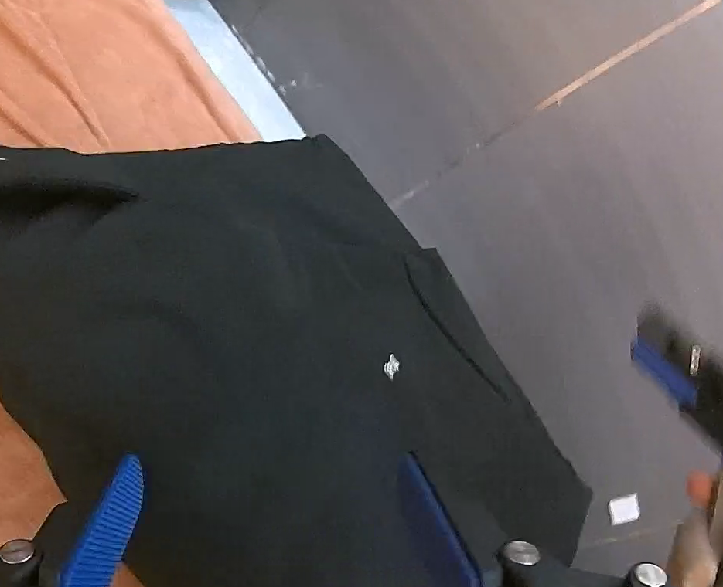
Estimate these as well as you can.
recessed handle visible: no
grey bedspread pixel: not in this picture
